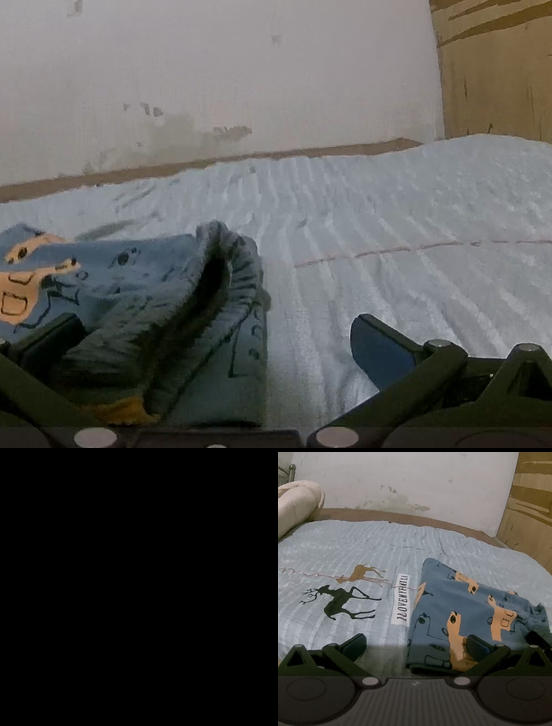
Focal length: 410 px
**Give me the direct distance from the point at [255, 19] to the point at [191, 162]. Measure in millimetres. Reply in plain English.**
A straight line from the point at [255, 19] to the point at [191, 162] would be 584 mm long.

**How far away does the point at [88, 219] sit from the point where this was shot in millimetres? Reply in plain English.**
The distance from the camera to the point at [88, 219] comes out to 473 mm.

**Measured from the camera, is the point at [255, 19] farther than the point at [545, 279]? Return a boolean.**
True

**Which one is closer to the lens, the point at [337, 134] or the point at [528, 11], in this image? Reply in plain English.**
The nearer to the camera, of the point at [337, 134] and the point at [528, 11], is the point at [528, 11].

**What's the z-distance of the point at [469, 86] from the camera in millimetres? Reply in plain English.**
From the lens, the point at [469, 86] is about 1186 mm away.

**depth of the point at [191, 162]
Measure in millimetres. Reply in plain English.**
The distance between the lens and the point at [191, 162] is 1442 mm.

